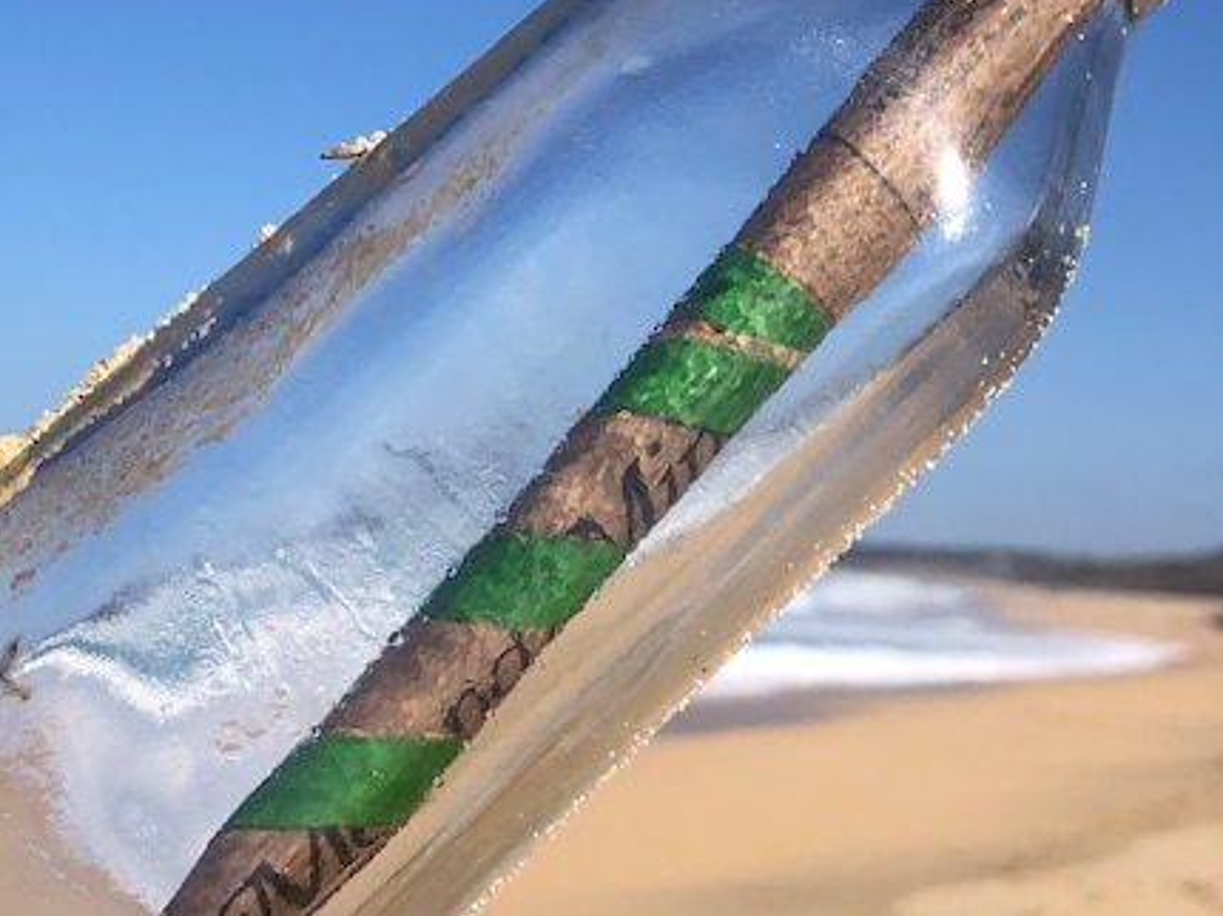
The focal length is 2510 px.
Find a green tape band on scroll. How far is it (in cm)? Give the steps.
Location: (348, 783)
Edges: (228, 820), (465, 746)
Apparent size = sqrt((465 - 228)**2 + (820 - 746)**2) = 248 px
Physical size ~ 2.9 cm
Distance = focal length * physical size / apparent size = 2510 * 2.9 / 248 = 29.4 cm
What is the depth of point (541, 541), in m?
0.291
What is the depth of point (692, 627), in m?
0.340
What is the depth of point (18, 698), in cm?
31.7
